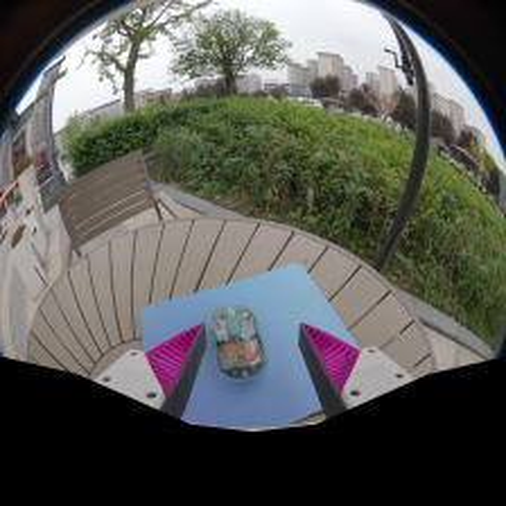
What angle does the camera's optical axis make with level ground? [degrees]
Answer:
43 degrees
